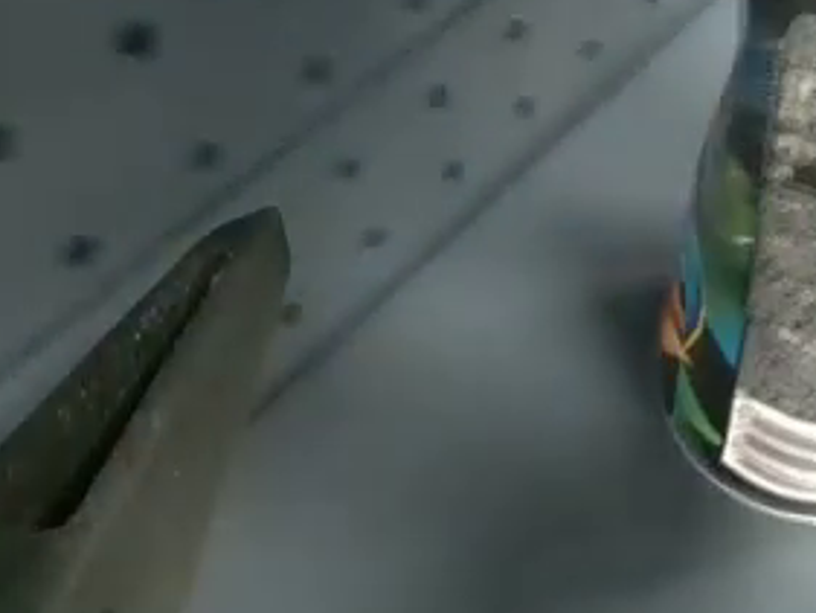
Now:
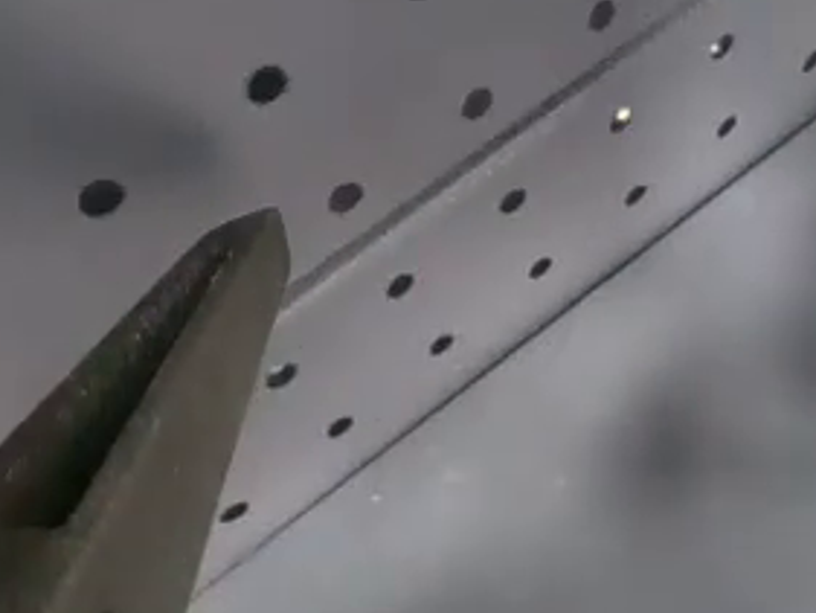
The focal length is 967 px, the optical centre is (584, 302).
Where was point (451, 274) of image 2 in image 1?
hidden
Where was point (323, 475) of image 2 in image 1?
hidden
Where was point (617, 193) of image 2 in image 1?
[355, 236]
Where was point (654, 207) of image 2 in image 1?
[394, 248]
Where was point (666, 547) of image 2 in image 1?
[435, 556]
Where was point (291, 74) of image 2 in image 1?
[13, 131]
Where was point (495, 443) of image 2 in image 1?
[260, 485]
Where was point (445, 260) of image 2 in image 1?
hidden
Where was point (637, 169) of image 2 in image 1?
[372, 213]
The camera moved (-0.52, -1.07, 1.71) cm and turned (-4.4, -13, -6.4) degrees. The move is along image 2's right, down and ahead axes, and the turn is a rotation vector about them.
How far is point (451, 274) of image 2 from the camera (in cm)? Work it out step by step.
Same point in image 1: hidden, so can't triangulate
Depth ≈ 16.7 cm
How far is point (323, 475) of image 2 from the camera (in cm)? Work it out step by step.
Same point in image 1: hidden, so can't triangulate
Depth ≈ 17.8 cm
